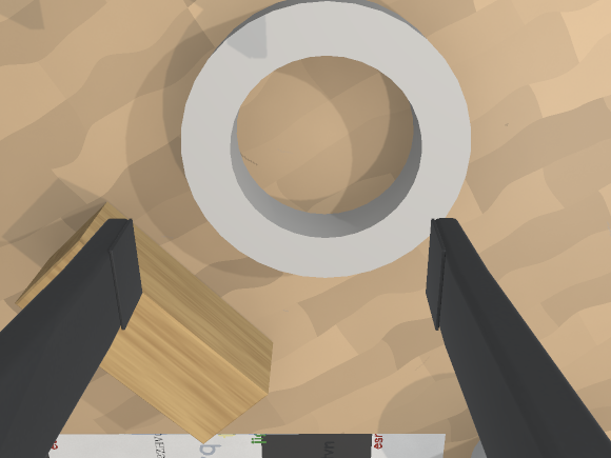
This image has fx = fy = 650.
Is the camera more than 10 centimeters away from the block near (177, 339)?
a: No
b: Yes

b: Yes

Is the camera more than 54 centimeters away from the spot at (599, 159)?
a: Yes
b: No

b: No

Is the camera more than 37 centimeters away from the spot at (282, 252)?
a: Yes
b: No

b: No

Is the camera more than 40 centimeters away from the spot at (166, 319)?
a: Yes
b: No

b: No

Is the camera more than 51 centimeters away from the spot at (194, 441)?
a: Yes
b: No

b: No

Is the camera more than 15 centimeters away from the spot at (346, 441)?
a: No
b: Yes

b: Yes

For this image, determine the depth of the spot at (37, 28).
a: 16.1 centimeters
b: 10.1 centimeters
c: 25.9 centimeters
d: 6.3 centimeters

c: 25.9 centimeters

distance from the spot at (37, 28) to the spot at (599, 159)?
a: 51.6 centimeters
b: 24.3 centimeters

b: 24.3 centimeters

